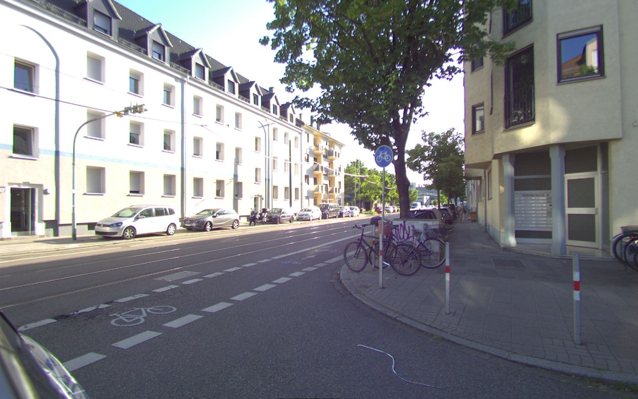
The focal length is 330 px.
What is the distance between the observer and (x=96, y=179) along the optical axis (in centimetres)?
1884

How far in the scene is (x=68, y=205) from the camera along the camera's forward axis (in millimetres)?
17173

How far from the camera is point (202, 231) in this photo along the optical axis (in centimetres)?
2041

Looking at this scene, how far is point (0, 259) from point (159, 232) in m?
9.07

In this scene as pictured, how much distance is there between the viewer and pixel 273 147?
3600cm

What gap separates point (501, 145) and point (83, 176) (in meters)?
19.7

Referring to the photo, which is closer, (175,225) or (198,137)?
(175,225)

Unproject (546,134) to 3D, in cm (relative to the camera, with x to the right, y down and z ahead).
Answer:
(602, -160, 857)

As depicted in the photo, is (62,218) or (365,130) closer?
(365,130)

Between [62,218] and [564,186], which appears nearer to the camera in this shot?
[564,186]

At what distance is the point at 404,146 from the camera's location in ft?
31.1

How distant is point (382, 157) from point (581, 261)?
5.05 metres

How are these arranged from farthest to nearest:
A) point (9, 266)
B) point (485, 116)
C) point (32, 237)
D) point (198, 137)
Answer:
point (198, 137), point (32, 237), point (485, 116), point (9, 266)

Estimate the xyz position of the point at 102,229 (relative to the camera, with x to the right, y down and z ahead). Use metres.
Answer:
(-10.09, 1.43, 15.80)

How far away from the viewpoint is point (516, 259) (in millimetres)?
7744

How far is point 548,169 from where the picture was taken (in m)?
10.7

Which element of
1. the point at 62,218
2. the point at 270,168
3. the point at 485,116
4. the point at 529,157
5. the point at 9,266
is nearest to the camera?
the point at 9,266

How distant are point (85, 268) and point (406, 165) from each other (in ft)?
28.5

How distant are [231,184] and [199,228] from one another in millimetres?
8295

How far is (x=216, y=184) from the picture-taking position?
2805 centimetres

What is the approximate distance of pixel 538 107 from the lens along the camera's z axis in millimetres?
10196

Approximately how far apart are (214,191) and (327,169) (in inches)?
1011

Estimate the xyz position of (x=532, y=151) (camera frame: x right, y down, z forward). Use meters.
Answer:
(7.17, -1.51, 10.91)
